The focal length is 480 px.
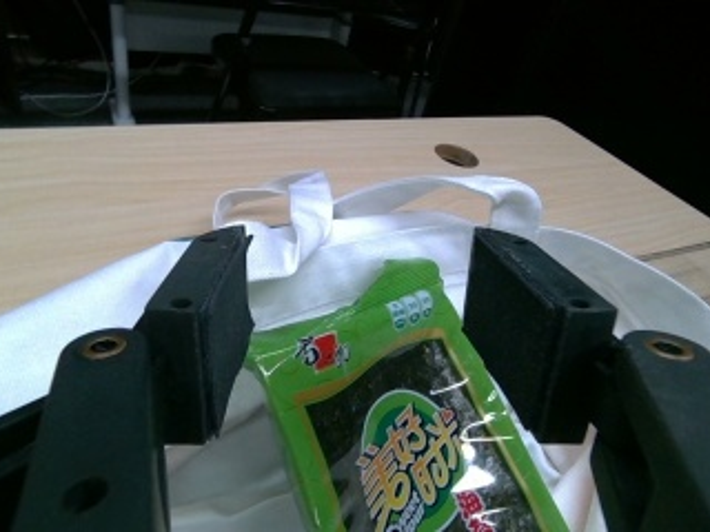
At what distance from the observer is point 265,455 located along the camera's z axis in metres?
0.212

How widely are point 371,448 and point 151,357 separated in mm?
111

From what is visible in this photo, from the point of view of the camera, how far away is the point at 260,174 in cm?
40.5

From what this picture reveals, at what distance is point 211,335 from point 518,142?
583 millimetres

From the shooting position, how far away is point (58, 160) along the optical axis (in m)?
0.351

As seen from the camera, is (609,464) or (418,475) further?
(418,475)

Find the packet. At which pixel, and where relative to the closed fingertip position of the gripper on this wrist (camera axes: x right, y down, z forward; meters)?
[402,433], offset (0.014, 0.054, 0.064)

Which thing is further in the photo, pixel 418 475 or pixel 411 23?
pixel 411 23

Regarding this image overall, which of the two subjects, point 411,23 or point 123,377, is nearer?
point 123,377

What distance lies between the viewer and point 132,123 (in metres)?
1.545

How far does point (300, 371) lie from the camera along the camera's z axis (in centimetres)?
15.4

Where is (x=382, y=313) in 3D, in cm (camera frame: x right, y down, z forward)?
(1.0, 1.8, 18.3)

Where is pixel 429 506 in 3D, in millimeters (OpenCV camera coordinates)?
(26, 86, 172)

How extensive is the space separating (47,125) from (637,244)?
1618 mm

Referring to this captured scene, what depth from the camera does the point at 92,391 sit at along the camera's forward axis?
6.0 cm

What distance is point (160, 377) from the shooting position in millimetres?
75

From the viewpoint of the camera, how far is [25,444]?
66mm

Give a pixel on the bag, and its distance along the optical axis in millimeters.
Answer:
(47, 333), 150 millimeters

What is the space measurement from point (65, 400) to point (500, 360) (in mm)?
76
